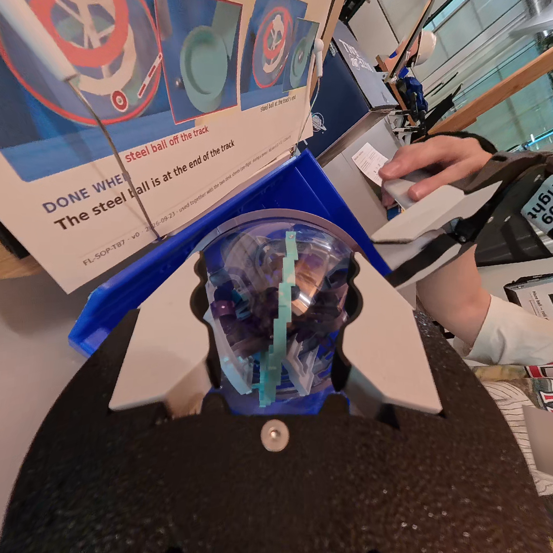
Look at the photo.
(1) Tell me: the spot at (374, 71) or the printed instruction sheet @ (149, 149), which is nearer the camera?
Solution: The printed instruction sheet @ (149, 149)
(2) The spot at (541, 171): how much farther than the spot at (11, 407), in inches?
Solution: 1.5 inches
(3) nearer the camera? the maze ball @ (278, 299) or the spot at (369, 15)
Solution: The maze ball @ (278, 299)
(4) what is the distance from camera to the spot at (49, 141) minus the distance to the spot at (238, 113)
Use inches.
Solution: -3.2 inches
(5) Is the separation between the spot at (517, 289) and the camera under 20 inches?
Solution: No
